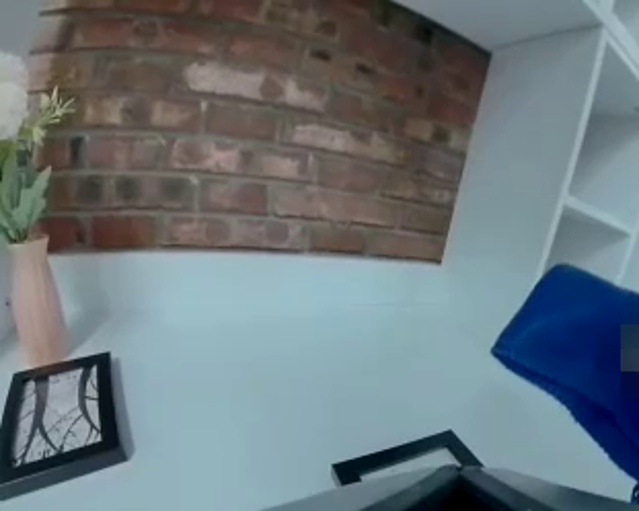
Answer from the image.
The segment joining the surface at (x=370, y=405) and the surface at (x=588, y=349) has a length of 218 millimetres.
The segment joining the surface at (x=251, y=107) and the surface at (x=535, y=251) has a length of 472 millimetres.
The segment joining the surface at (x=436, y=370) and the surface at (x=574, y=319) has a length of 249 millimetres.
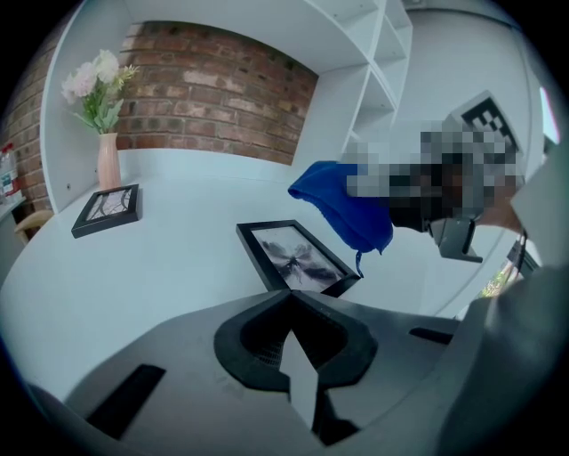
The segment joining the surface at (x=174, y=284) and the surface at (x=228, y=265) has a length of 58 millimetres.
The segment joining the surface at (x=254, y=123) and the surface at (x=207, y=176) has a length of 280 millimetres.
The segment joining the surface at (x=188, y=163) and the surface at (x=377, y=124) has a length of 761 millimetres.
